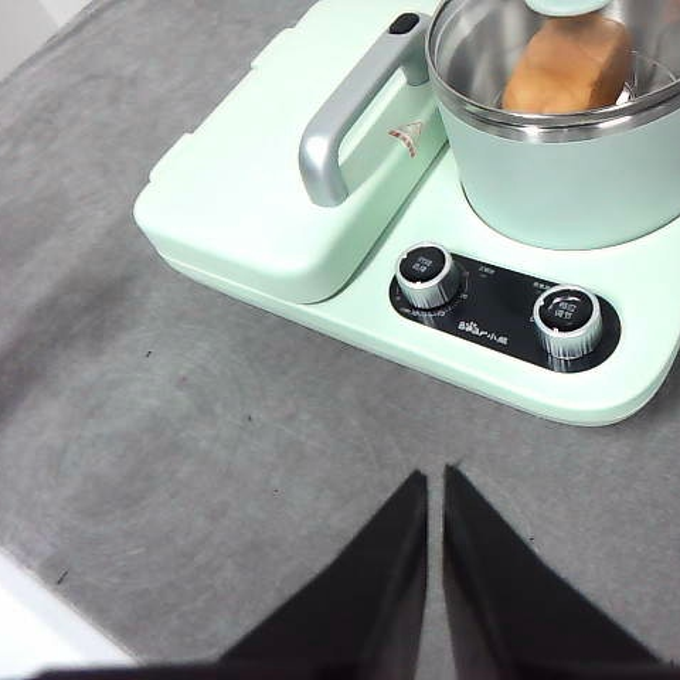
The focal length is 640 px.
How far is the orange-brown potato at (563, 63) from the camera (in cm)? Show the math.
Actual size ~ 5.6 cm
Edge pixels: (519, 63), (631, 63)
Size in pixels = 631 - 519 = 112 px
Depth = focal length * actual size / size in pixels = 640 * 5.6 / 112 = 32.0 cm
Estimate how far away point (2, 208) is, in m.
0.622
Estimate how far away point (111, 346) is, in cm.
48.6
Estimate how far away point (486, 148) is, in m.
0.323
